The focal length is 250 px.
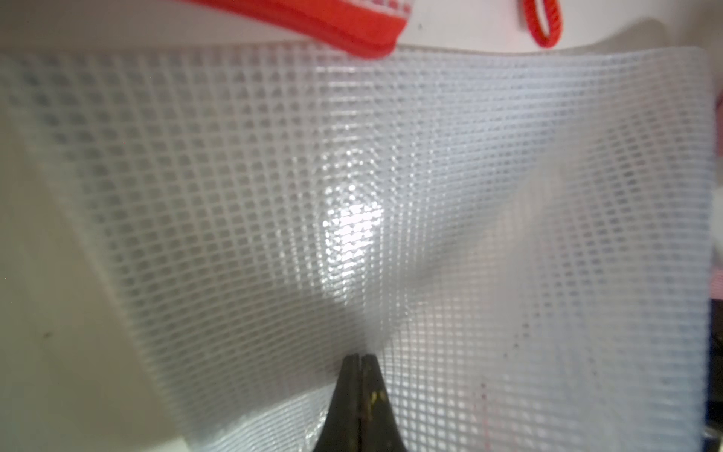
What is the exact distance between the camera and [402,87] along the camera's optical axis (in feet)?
0.19

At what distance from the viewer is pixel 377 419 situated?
65mm

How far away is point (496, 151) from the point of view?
2.96 inches

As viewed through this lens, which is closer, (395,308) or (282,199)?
(282,199)

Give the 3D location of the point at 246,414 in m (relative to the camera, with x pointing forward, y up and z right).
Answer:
(0.086, -0.061, -0.039)

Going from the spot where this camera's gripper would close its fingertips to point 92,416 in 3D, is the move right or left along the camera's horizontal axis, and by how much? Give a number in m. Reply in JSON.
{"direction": "left", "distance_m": 0.067}

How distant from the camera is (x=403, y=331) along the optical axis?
0.332 feet

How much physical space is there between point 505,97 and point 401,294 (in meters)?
0.07

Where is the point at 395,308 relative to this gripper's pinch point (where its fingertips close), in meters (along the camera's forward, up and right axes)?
(0.001, 0.021, 0.013)

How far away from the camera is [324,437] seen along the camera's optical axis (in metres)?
0.06

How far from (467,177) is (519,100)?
0.03 metres

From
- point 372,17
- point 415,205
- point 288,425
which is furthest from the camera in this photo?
point 288,425

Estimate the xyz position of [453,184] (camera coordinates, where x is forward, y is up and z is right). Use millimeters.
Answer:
(75, 11, 28)

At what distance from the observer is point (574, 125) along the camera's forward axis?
79 millimetres

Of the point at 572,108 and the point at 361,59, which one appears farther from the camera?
the point at 572,108

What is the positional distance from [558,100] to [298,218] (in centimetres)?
8.4

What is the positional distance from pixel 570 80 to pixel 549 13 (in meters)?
0.02

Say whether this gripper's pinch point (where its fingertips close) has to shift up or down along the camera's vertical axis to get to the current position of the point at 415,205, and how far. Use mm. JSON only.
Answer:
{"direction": "up", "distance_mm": 56}

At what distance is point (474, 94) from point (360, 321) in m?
0.07

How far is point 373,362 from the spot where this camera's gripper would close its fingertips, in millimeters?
11

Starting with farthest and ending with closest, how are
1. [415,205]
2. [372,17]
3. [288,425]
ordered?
[288,425]
[415,205]
[372,17]

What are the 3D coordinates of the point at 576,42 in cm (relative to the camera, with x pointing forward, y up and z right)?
(7.3, 5.0, 6.3)

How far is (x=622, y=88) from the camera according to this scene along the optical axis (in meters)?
0.08

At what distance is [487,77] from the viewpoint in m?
0.07

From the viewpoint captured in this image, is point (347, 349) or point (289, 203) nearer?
point (289, 203)

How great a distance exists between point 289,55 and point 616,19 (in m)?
0.10

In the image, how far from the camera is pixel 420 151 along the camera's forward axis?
0.07m
